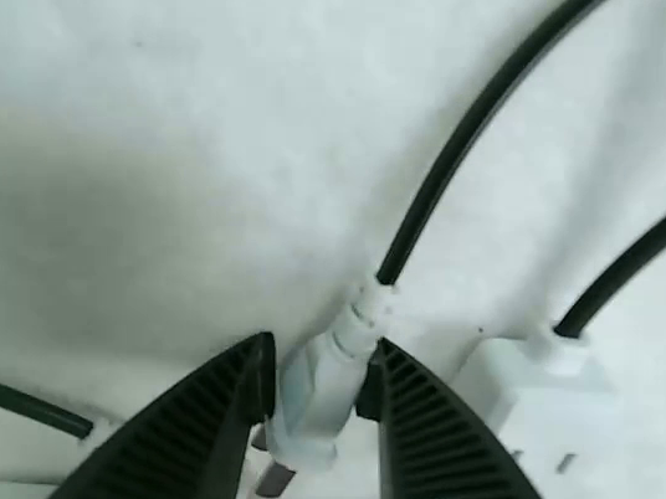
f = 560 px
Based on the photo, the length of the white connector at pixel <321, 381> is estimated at 4.1cm.
